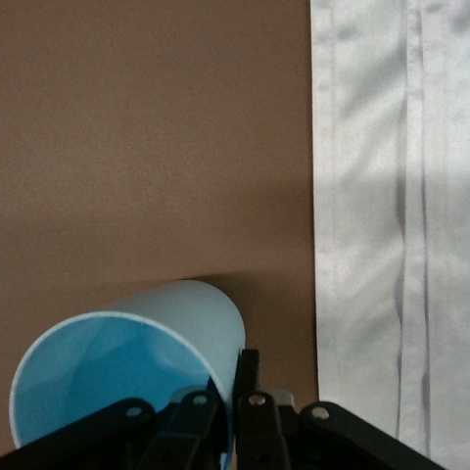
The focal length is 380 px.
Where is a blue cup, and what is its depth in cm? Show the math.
Pixel: (192, 332)
Opposite edges: (23, 355), (233, 376)
Span in pixels = √((233 − 23)² + (376 − 355)²) = 211 px
Physical span ≈ 7.0 cm
Distance from the camera = focal length × physical span ÷ span in pixels = 380 × 7.0 ÷ 211 = 12.6 cm
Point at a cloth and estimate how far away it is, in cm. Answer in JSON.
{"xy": [442, 98], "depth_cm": 17.9}
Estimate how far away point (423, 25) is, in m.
0.175
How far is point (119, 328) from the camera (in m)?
0.184
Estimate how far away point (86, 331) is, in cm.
16.1
